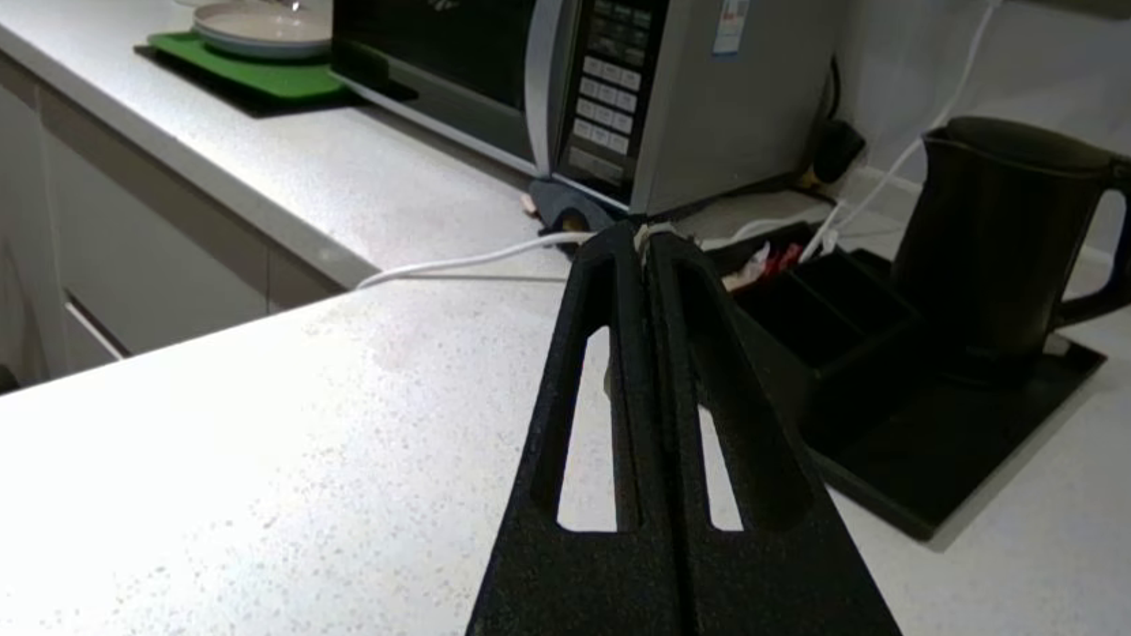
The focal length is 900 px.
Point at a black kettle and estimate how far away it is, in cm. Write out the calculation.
Position in the image: (1019, 180)
Endpoints: (994, 381), (1052, 133)
Size in pixels = √((1052 - 994)² + (381 - 133)²) = 255 px
True size ≈ 19.6 cm
Distance from the camera = focal length · true size / size in pixels = 900 · 19.6 / 255 = 69.2 cm
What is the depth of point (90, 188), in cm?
118.2
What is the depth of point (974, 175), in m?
0.662
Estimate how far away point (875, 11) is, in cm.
98.4
